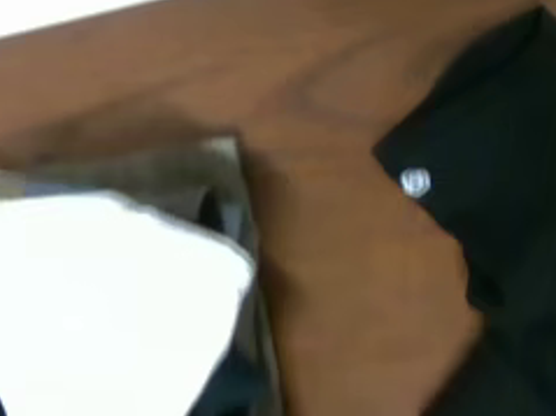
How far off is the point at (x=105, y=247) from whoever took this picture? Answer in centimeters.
The distance between the lens and the point at (x=105, y=247) is 38 cm.

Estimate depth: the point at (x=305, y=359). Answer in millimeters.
The distance between the lens and the point at (x=305, y=359) is 473 mm.

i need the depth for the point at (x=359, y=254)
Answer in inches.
Seen from the camera, the point at (x=359, y=254) lies at a depth of 19 in.

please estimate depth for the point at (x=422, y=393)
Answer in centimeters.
The point at (x=422, y=393) lies at roughly 45 cm from the camera.

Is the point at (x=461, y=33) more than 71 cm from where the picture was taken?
No.

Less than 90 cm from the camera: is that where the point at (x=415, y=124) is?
Yes.

